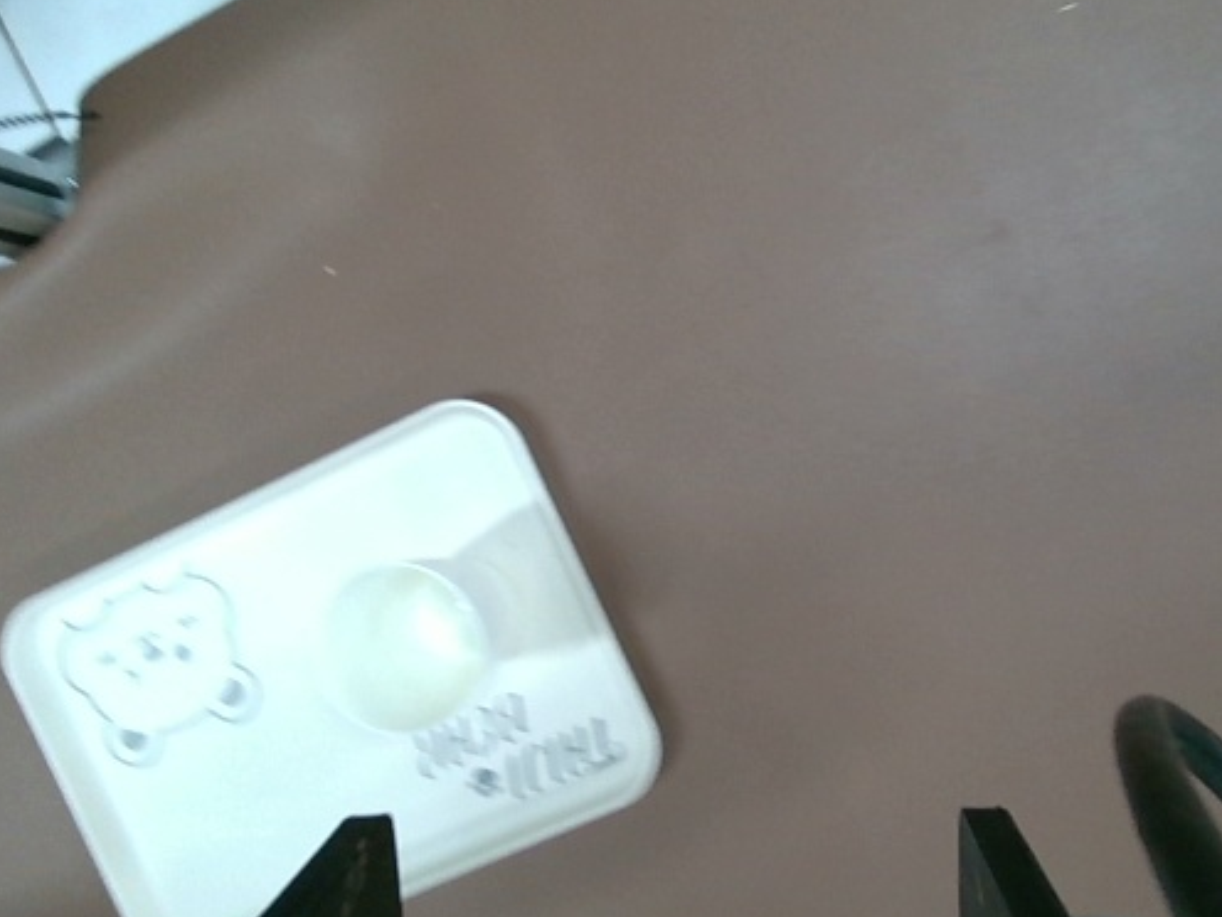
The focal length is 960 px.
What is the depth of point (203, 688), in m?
0.505
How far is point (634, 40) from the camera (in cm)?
46.5
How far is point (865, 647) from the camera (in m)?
0.474
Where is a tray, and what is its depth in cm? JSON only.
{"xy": [190, 809], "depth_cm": 51.0}
